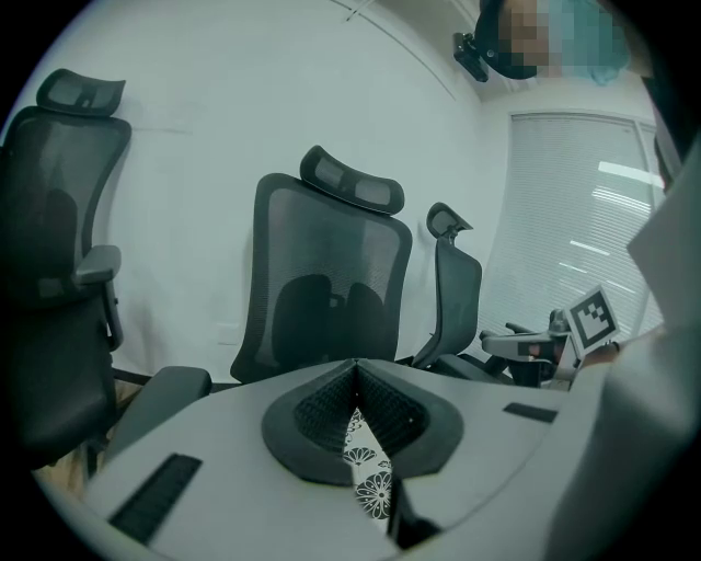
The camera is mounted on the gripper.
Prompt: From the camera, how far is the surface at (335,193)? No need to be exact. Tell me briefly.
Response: It's about 46 centimeters away.

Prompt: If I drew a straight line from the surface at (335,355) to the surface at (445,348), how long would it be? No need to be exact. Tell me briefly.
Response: Close to 50 centimeters.

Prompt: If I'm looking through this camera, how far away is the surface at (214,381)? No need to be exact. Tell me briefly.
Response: 55 centimeters.

